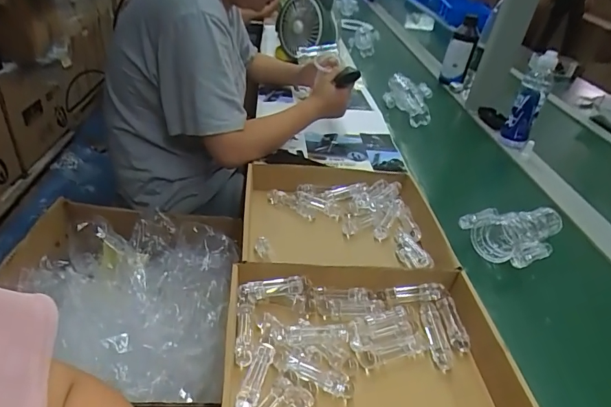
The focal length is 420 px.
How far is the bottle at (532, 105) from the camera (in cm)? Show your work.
Edges: (550, 50), (510, 147)
Actual size: about 26.7 cm
Size in pixels = sqrt((550 - 510)^2 + (147 - 50)^2) = 105 px
Depth = focal length * actual size / size in pixels = 420 * 26.7 / 105 = 106.8 cm
